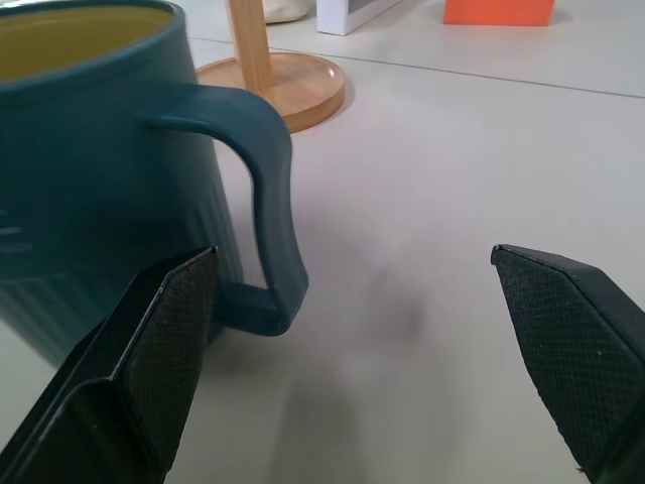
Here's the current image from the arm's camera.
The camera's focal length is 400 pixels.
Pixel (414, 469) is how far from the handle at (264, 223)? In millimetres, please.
78 mm
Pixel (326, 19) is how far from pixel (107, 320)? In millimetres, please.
416 mm
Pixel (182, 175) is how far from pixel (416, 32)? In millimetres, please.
395 mm
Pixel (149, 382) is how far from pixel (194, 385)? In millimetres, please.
17 mm
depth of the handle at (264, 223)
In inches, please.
4.1 in
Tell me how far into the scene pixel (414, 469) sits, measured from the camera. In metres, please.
0.108 m
